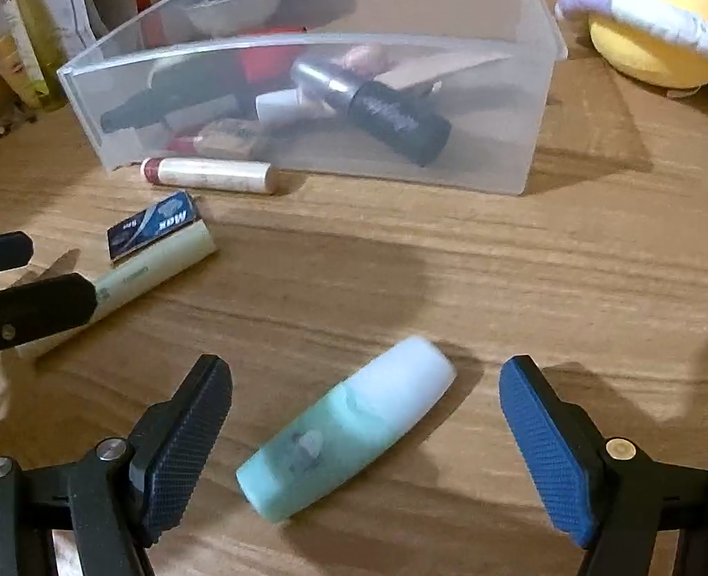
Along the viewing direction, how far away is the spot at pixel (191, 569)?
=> Close to 10.4 centimetres.
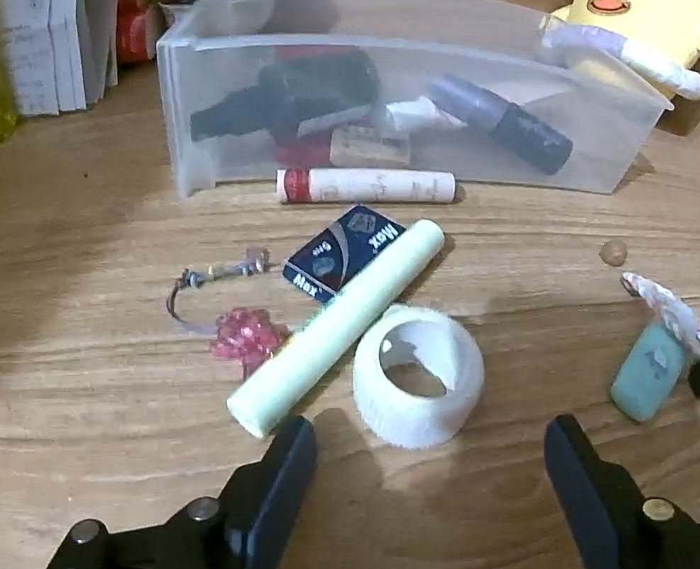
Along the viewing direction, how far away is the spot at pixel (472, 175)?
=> Close to 21.9 centimetres.
